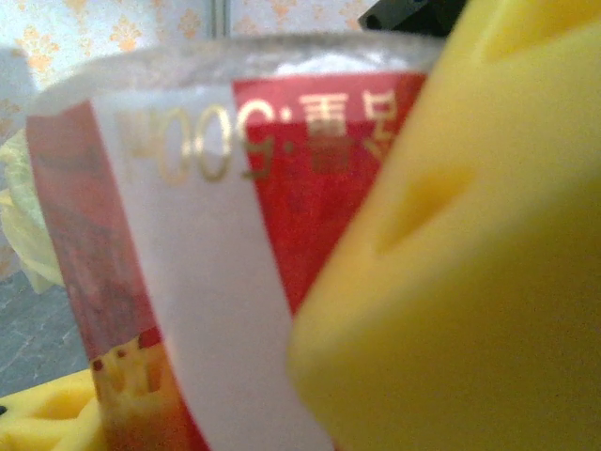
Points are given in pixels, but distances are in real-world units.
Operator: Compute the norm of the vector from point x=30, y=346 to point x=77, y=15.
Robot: 0.432 metres or so.
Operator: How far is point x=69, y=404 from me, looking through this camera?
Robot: 0.073 metres or so.
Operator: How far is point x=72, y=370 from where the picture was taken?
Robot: The depth is 0.432 metres.
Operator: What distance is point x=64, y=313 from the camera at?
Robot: Roughly 0.493 metres.
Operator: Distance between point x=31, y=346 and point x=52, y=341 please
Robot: Looks like 0.022 metres.
